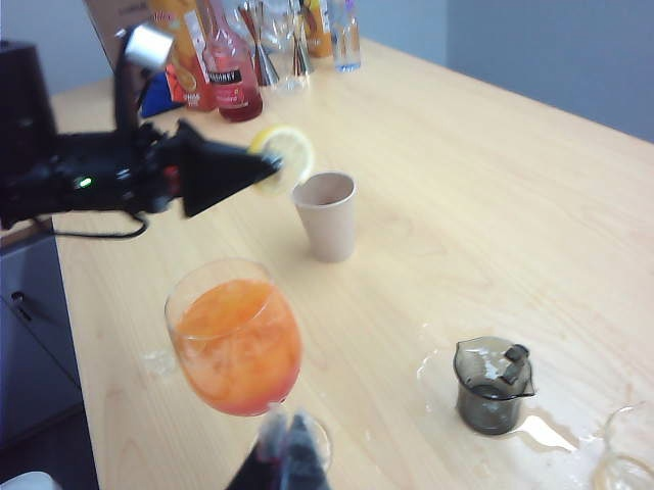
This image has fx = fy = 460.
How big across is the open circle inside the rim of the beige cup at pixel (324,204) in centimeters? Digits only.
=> 7
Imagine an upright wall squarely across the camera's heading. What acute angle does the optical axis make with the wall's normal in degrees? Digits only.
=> 40
